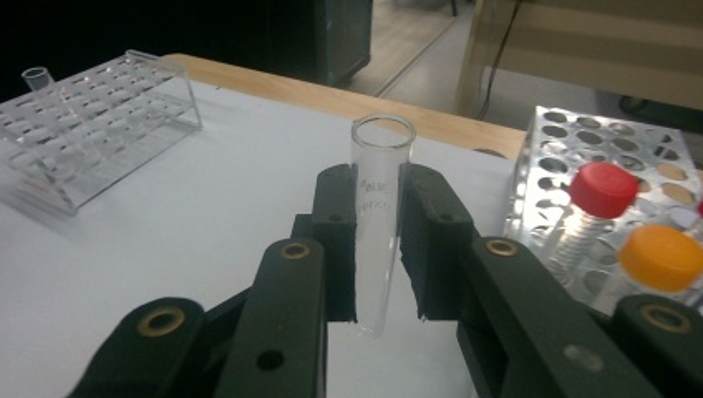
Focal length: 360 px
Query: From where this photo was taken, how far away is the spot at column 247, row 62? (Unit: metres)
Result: 1.443
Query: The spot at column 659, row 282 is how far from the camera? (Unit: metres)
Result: 0.114
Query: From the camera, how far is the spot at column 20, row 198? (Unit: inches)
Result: 12.4
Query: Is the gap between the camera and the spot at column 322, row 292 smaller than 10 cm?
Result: yes
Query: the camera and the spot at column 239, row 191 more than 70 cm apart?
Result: no
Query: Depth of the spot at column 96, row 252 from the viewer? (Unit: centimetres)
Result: 27.1
